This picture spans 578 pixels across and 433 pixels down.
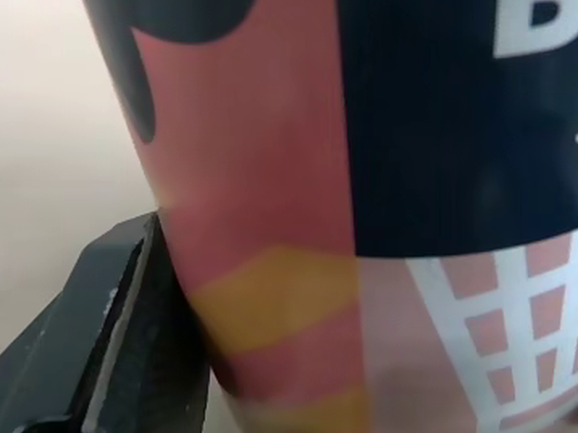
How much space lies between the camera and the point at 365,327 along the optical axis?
0.192 feet

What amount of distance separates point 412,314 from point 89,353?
31 millimetres

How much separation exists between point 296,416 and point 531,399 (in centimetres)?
2.5

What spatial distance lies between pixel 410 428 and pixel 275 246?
25mm

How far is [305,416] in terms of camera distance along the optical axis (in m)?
0.068

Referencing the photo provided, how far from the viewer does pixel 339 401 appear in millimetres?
65

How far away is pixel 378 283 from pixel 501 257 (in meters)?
0.011

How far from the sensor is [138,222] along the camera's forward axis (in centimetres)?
7.7

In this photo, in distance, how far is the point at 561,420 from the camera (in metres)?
0.069

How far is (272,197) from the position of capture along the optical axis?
0.177 feet

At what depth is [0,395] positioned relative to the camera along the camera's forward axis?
0.061 meters

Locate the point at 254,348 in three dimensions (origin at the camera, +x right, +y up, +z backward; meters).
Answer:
(-0.003, -0.013, -0.066)

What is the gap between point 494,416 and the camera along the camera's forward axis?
65 mm

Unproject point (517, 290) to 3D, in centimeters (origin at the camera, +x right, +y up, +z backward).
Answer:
(2.0, -0.7, -5.5)

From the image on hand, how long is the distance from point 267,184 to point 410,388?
2.5 cm

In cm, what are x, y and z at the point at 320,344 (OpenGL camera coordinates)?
(0.3, -1.2, -6.1)

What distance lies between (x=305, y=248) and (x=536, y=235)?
2.0 centimetres

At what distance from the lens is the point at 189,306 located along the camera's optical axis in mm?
75
